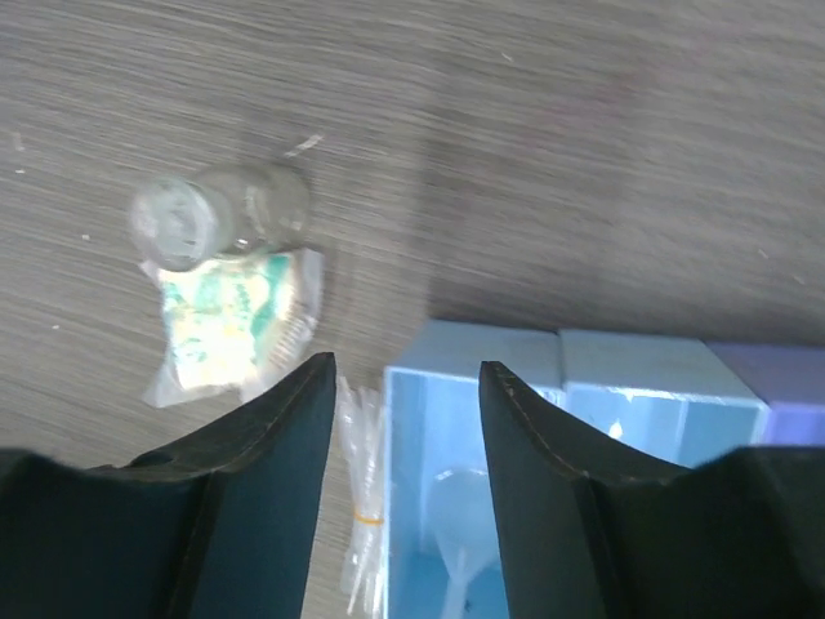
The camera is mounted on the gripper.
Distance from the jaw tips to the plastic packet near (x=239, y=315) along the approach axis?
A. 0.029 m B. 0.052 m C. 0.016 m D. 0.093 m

D.

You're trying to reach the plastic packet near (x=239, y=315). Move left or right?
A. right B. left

B.

